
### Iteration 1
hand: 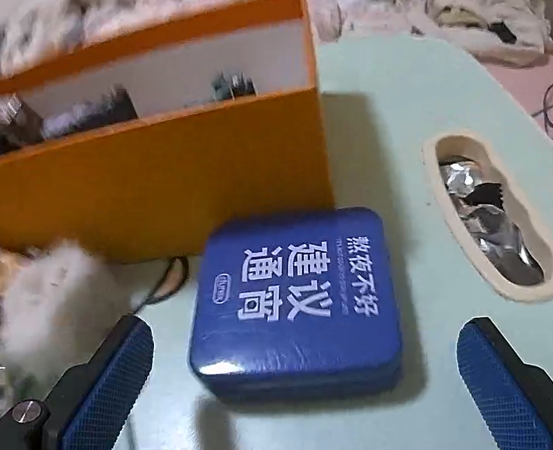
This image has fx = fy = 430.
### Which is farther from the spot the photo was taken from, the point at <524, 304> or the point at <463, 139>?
The point at <463, 139>.

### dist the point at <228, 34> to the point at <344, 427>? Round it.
21 cm.

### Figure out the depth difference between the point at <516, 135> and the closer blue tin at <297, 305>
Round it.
7 cm.


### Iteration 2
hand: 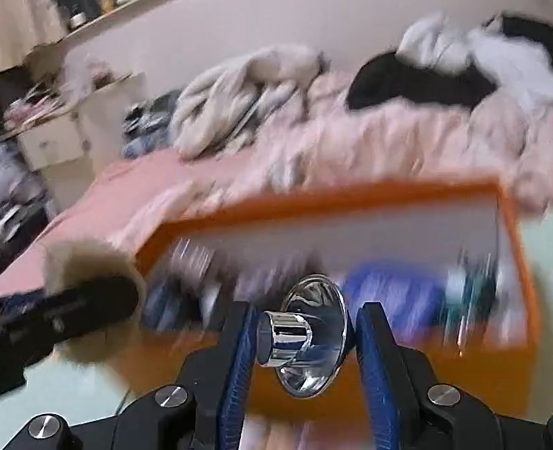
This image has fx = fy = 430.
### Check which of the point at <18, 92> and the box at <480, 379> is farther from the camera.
The point at <18, 92>.

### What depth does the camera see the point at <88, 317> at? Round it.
14 cm.


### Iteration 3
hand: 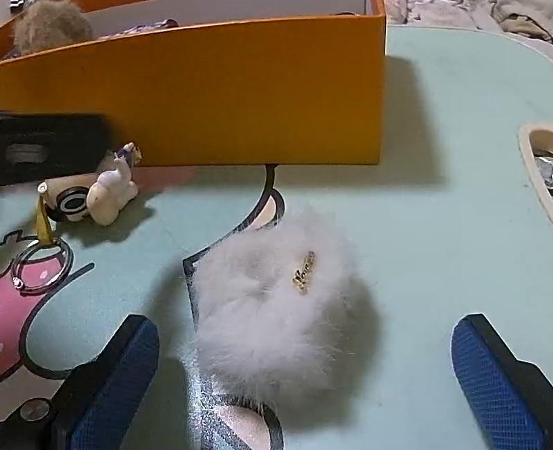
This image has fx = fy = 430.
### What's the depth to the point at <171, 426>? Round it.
10 cm.

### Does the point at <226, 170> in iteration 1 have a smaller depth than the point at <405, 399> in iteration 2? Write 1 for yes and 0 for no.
0

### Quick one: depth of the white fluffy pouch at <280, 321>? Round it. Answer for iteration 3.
10 cm.

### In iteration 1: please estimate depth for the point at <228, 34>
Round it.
23 cm.

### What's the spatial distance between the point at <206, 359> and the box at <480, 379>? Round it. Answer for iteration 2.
10 cm.

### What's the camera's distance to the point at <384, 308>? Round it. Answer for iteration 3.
12 cm.

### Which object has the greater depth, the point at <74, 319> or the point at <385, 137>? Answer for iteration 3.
The point at <385, 137>.

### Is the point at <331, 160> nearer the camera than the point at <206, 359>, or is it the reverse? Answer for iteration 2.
The point at <206, 359>.

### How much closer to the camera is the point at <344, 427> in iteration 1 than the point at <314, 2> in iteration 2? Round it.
112 cm.

